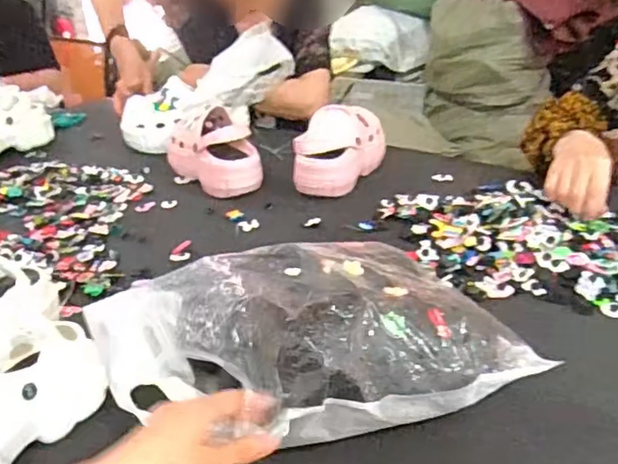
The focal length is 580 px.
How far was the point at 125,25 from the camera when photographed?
4.597ft

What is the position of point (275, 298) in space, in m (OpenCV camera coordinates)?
(-0.029, 0.059, 0.493)

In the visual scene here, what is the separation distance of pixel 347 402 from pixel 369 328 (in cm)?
6.8

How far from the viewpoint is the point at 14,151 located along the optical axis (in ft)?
3.898

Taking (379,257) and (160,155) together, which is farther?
(160,155)

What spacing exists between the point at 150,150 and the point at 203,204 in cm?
25.7

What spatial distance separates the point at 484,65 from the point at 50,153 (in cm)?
189.7

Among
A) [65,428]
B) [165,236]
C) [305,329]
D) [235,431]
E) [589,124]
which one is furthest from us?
[589,124]

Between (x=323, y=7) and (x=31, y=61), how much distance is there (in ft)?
3.688

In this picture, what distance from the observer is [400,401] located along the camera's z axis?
501mm

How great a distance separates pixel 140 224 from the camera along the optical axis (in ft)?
2.988

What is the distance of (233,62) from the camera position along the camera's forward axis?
1.222 m

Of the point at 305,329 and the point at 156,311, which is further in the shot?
the point at 156,311

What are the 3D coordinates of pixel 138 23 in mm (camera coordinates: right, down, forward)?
(-406, -481, 1423)

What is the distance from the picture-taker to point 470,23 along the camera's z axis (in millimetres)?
2532

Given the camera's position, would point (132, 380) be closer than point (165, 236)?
Yes

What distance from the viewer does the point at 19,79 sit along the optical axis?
6.298 ft

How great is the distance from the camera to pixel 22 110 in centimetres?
118.0

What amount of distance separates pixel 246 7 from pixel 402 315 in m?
1.037

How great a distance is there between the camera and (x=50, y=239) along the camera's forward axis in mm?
863

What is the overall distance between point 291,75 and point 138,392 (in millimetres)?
848

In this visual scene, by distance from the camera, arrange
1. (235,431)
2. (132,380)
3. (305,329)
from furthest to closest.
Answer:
(132,380), (305,329), (235,431)

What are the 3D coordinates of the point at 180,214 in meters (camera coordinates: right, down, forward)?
(-0.211, -0.025, 0.948)
